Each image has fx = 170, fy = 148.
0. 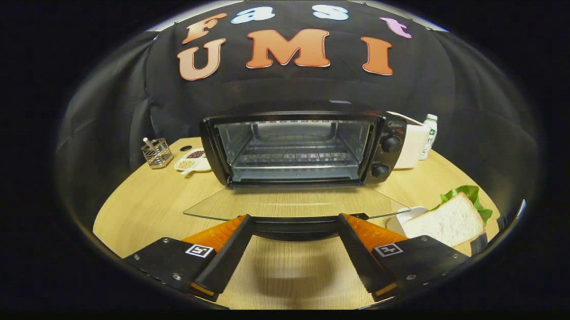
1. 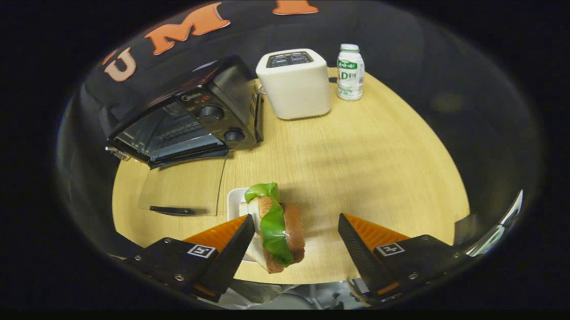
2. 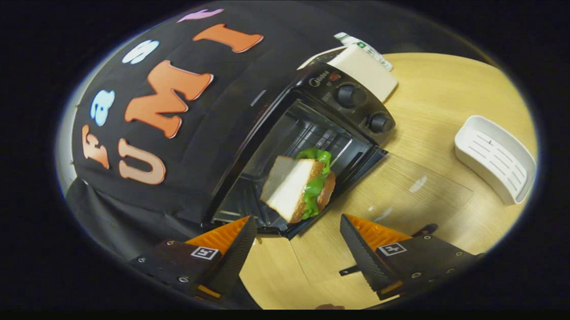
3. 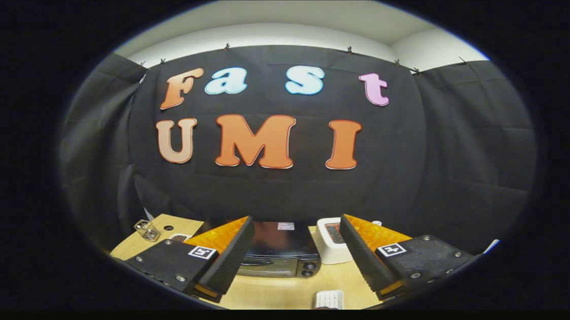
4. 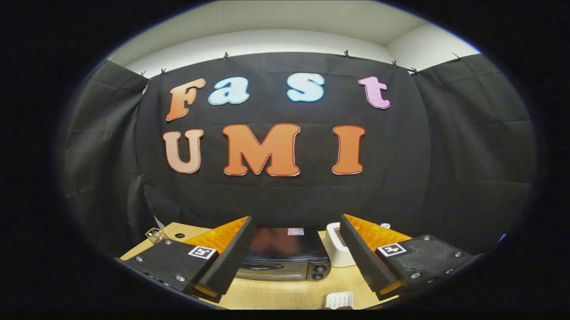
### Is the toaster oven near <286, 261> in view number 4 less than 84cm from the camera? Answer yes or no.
Yes

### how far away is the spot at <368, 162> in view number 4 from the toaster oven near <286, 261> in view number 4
Roughly 68.6cm in a straight line.

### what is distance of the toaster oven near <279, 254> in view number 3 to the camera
Its depth is about 35.4cm.

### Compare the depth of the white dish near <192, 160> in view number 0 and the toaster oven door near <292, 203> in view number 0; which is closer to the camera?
the toaster oven door

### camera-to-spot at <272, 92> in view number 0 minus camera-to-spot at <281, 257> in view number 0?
Approximately 51.9cm.

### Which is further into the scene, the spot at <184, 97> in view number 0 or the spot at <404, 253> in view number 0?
The spot at <184, 97> in view number 0.

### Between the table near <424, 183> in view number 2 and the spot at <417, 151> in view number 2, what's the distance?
I'd say 5.9cm.

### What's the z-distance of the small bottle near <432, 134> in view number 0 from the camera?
About 37.6cm from the camera.

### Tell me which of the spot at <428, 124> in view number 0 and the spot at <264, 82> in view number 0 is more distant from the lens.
the spot at <264, 82> in view number 0

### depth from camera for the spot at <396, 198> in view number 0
About 31.3cm.

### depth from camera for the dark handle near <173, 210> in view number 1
29.4cm from the camera.

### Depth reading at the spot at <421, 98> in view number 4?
Somewhere near 77.5cm.

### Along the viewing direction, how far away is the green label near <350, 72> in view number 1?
The green label near <350, 72> in view number 1 sits about 29.9cm away.

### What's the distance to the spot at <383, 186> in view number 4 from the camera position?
Estimated at 78.5cm.

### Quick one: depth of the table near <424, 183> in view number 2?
The depth is 16.3cm.

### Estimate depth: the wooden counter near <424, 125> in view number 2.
About 19.2cm from the camera.

